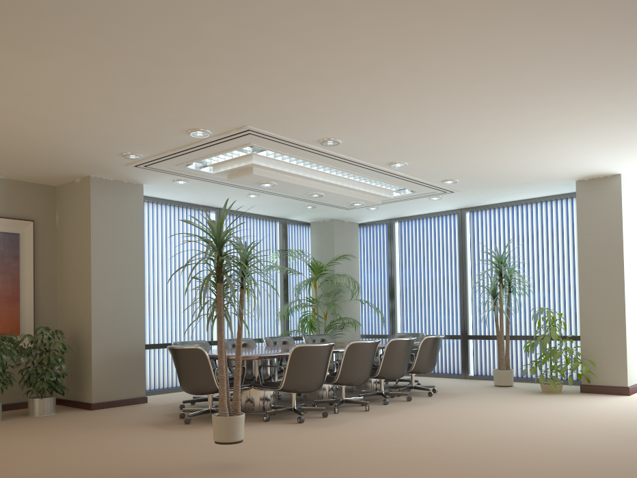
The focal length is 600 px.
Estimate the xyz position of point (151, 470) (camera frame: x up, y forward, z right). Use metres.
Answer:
(-1.75, 4.42, -1.27)

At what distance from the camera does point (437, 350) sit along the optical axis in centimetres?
849

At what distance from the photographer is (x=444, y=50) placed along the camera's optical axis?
452 centimetres

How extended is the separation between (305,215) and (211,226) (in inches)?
270

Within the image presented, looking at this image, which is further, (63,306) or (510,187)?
(510,187)

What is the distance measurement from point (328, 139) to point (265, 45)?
7.46ft

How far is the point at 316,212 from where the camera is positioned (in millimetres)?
10998

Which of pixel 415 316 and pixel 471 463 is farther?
pixel 415 316

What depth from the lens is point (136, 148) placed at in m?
6.79

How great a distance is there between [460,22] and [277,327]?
803cm

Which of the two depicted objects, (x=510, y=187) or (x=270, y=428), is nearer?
(x=270, y=428)

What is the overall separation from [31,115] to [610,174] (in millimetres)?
7227

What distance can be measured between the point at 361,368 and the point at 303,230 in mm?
5415

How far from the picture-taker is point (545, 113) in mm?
5903

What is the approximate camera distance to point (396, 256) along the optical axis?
38.8 ft

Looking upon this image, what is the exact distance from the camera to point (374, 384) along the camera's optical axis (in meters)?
8.83

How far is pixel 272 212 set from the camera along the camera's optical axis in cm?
1091

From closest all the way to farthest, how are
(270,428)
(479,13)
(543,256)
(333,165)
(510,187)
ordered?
(479,13), (270,428), (333,165), (510,187), (543,256)

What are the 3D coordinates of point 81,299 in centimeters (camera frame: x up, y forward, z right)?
(-80, 789, -312)

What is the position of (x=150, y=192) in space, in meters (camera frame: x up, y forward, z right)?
(0.68, 9.06, -2.50)

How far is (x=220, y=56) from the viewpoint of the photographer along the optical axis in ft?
14.8

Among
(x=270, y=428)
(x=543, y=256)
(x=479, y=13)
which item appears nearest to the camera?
(x=479, y=13)

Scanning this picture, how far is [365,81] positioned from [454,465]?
3108mm
